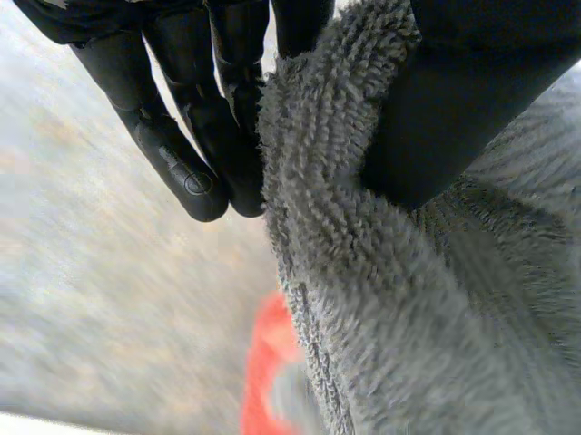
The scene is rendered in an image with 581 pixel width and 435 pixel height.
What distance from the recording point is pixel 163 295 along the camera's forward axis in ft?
1.56

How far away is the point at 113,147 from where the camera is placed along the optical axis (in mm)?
451

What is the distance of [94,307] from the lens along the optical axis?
44.4 centimetres

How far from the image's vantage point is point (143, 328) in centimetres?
46.5

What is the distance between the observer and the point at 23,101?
41.5 centimetres

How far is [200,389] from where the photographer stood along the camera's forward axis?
0.49 meters

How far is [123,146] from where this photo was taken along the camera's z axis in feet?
1.49

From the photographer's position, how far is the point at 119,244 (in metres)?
0.45

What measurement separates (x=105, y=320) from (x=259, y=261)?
8.40 inches

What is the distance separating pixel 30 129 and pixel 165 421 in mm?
408

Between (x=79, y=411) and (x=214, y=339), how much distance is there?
0.592 ft

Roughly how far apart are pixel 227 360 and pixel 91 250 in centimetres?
23.6

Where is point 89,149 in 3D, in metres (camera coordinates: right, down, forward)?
(-0.251, -0.089, 0.441)

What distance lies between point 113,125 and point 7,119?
111mm

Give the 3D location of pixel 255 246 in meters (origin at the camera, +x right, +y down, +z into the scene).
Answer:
(-0.052, 0.039, 0.522)

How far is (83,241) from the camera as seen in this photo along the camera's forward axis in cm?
43.8

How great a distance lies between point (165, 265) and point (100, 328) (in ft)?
0.36

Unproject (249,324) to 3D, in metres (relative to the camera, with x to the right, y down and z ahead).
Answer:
(-0.061, 0.152, 0.518)
